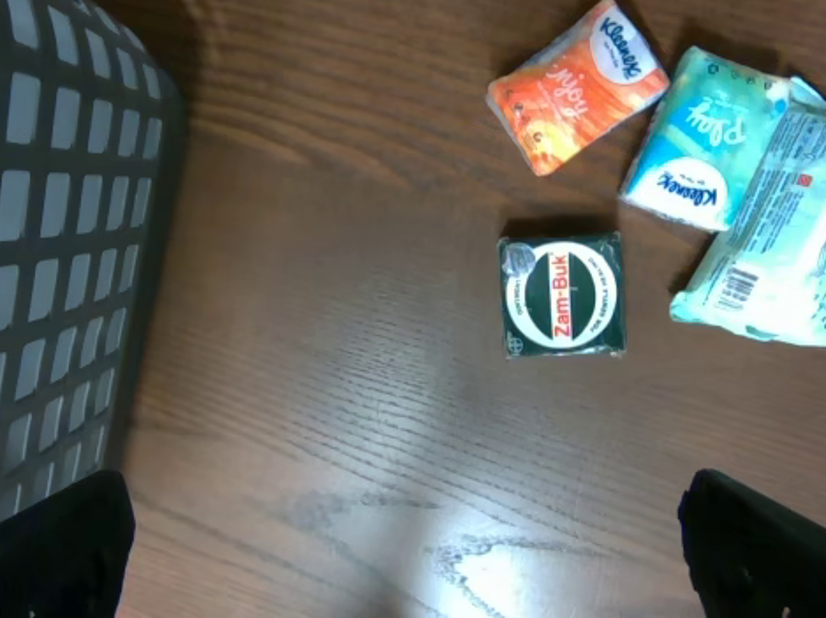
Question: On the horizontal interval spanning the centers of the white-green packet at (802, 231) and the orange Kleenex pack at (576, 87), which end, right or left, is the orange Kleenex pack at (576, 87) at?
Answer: Left

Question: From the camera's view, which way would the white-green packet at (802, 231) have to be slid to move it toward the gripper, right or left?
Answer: Left

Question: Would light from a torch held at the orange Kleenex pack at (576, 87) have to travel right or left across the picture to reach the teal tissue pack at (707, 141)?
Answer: Right

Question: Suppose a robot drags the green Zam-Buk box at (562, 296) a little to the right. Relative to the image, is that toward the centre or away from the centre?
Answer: Away from the centre

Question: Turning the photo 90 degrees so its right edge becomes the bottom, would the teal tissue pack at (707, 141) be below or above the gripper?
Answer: Below

